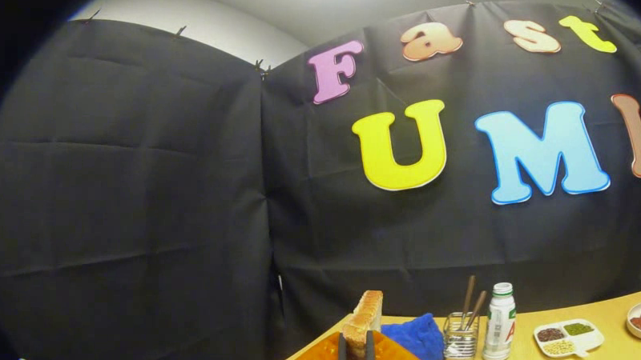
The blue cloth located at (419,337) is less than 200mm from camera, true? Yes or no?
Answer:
no
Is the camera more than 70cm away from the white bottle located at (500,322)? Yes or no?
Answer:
no
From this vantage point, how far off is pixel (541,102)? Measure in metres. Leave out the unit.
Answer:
0.518
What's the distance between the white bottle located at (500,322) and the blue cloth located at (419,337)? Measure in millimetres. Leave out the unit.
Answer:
185
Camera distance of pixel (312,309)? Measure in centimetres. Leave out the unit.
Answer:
89.4
